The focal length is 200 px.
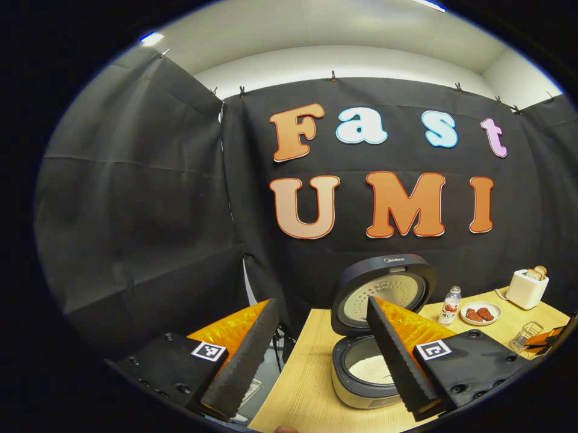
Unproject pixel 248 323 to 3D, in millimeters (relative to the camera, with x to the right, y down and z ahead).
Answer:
(-30, 81, 110)

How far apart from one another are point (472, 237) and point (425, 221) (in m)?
0.291

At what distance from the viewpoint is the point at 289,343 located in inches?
42.46

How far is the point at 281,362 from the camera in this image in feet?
3.554

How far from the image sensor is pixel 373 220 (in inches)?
29.80

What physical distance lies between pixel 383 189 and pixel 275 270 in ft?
2.369

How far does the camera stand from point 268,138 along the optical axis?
0.909 meters

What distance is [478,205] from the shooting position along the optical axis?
1.843 ft

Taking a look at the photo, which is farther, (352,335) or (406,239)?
(406,239)

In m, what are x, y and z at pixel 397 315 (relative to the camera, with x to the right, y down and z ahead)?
(0.072, 0.080, 0.102)

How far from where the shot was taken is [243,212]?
99.3 cm

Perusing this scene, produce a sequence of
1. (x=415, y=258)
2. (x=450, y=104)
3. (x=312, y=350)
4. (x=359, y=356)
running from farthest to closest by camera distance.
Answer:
(x=450, y=104) > (x=312, y=350) > (x=359, y=356) > (x=415, y=258)

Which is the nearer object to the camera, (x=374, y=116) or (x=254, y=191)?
(x=374, y=116)

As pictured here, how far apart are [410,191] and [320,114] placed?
23.55 inches

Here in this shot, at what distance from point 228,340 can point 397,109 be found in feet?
3.421

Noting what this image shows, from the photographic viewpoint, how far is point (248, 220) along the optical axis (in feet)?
3.265

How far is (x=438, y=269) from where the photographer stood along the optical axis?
0.651m

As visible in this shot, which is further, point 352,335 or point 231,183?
point 231,183

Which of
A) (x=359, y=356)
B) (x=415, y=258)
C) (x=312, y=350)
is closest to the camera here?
(x=415, y=258)

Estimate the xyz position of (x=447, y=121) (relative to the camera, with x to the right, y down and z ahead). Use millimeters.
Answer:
(743, -544, 585)

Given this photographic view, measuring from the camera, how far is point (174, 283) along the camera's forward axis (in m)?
0.533

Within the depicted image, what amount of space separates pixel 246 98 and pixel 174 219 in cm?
89.8

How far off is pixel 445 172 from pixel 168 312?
123.6cm
